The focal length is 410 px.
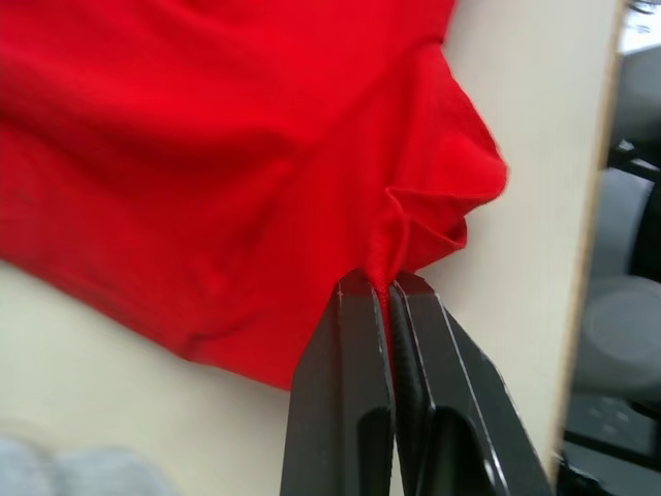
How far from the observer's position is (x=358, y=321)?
7.0cm

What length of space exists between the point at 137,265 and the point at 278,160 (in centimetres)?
7.7

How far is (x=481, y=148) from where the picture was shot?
0.151 metres

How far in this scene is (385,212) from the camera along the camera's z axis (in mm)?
95

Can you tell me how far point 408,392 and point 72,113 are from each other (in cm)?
19.0

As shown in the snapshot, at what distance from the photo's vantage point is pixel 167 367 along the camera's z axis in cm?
18.4

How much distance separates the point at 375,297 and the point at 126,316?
0.143 m

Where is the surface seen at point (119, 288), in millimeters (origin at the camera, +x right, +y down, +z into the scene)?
(-92, 18, 176)

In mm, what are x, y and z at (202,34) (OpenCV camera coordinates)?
(-60, -100, 190)

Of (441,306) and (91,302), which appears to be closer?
(441,306)

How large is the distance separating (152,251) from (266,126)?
0.074 metres

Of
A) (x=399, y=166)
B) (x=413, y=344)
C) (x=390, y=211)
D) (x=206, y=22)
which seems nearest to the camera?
(x=413, y=344)

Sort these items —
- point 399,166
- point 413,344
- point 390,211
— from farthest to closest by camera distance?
point 399,166 → point 390,211 → point 413,344

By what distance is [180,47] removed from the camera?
7.48 inches

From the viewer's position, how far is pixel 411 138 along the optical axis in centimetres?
14.1

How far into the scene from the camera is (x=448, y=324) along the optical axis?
2.76 inches

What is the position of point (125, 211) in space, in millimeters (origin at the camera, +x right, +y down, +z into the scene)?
(-93, -16, 183)

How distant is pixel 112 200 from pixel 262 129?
77 millimetres

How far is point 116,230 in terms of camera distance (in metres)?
0.182

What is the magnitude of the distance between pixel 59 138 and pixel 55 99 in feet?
0.056

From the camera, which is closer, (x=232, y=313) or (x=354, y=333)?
(x=354, y=333)

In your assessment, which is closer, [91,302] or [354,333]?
[354,333]

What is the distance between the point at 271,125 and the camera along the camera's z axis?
17.4 cm
